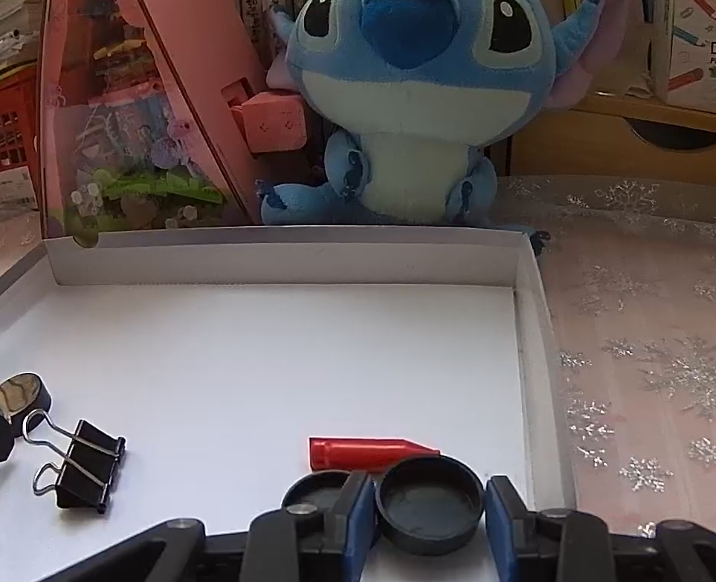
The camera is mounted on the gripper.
[request] Estimate how far from the lens point 220,379 is.
[reply] 24.0 cm
[request] Depth of point 389,302 from the viewer?
[reply] 28.0 cm
[request] I want to know how far point 701,336 is from the camera.
[reply] 24.0 cm
[request] nearer the camera? point 309,302 or point 103,534
[reply] point 103,534
[request] Is point 611,502 less than 10 cm away from where the picture was taken?
[reply] no
[request] how far between point 267,412 and point 103,534
[reply] 8.3 cm
